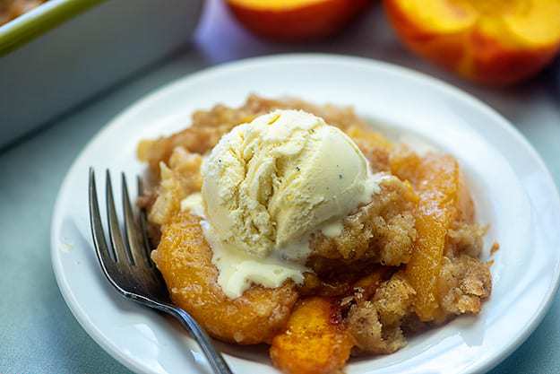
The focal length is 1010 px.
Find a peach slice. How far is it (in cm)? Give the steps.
Pixel: (431, 228)
Opposite edges: (424, 319), (436, 156)
Size in the image = √((436 − 424)² + (319 − 156)²) = 163 px
True size ≈ 5.3 cm
Depth = focal length × true size ÷ size in the image = 1010 × 5.3 ÷ 163 = 32.8 cm
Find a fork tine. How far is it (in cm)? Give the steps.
Pixel: (98, 224)
Opposite edges: (90, 168), (104, 265)
Size in the image = √((104 − 90)² + (265 − 168)²) = 98 px
True size ≈ 3.2 cm
Depth = focal length × true size ÷ size in the image = 1010 × 3.2 ÷ 98 = 33.0 cm
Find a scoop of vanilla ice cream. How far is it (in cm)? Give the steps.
Pixel: (282, 182)
Opposite edges: (205, 209), (361, 153)
Size in the image = √((361 − 205)² + (209 − 153)²) = 166 px
True size ≈ 5.3 cm
Depth = focal length × true size ÷ size in the image = 1010 × 5.3 ÷ 166 = 32.2 cm
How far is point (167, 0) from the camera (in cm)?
42.3
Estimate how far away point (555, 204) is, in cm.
33.6
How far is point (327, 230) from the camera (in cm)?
32.1
